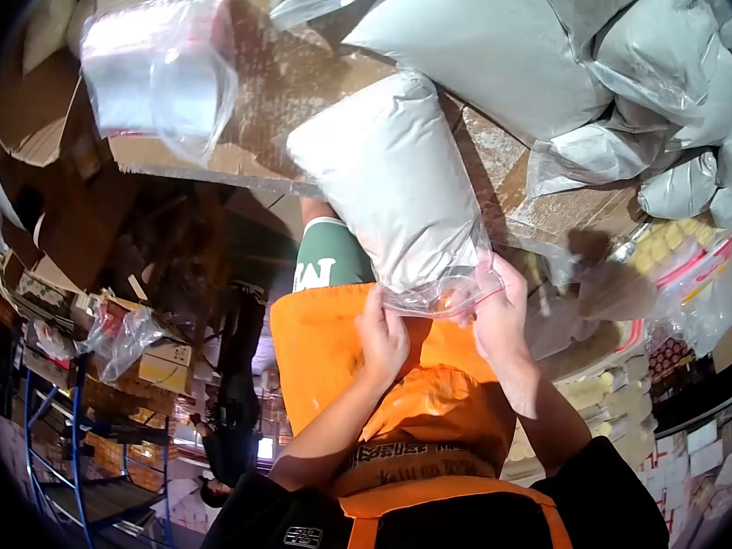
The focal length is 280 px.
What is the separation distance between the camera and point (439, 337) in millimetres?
400

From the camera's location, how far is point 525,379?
257 millimetres

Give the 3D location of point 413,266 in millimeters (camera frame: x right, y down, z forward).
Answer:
(52, -9, 307)

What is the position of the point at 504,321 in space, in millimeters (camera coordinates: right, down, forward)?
(139, 49, 257)

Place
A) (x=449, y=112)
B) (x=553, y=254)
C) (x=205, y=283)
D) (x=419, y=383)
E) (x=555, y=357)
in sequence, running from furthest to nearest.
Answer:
(x=205, y=283) > (x=555, y=357) > (x=553, y=254) > (x=419, y=383) > (x=449, y=112)

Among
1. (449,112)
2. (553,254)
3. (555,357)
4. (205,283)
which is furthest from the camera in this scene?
(205,283)

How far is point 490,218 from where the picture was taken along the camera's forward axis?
14.75 inches

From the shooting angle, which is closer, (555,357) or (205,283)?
(555,357)

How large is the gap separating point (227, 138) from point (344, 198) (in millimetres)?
163

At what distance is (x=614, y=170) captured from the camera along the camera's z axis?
8.79 inches

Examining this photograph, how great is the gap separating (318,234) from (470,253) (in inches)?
11.87

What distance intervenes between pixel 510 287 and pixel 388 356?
175mm

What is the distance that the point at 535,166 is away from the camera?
0.915ft

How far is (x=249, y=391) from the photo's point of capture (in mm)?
1553

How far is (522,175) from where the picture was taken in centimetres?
31.3

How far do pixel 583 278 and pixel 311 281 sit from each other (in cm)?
64.5

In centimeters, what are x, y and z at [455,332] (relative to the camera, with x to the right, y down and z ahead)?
(13.1, 8.7, 39.6)

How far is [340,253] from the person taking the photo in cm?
49.1

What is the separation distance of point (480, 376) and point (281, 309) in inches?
13.68

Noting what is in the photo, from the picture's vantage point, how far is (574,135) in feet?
0.672

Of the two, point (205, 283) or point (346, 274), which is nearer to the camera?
point (346, 274)

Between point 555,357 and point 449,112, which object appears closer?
point 449,112

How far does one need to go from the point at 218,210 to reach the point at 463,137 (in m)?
1.263
